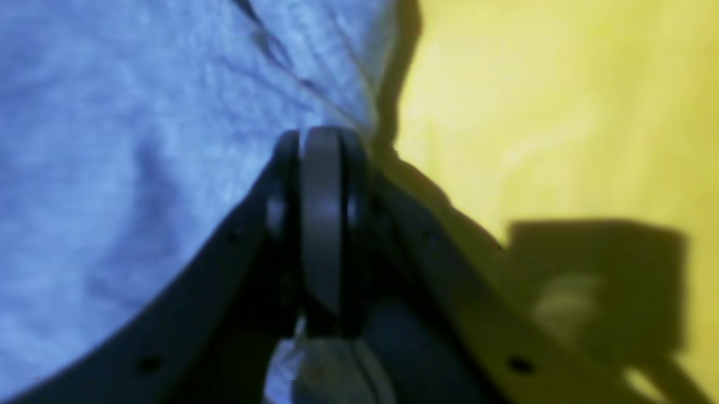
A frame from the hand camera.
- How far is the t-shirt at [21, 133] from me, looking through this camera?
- roughly 16.3 cm
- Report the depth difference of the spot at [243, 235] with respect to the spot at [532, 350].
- roughly 2.1 cm
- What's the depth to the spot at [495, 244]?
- roughly 13.7 cm
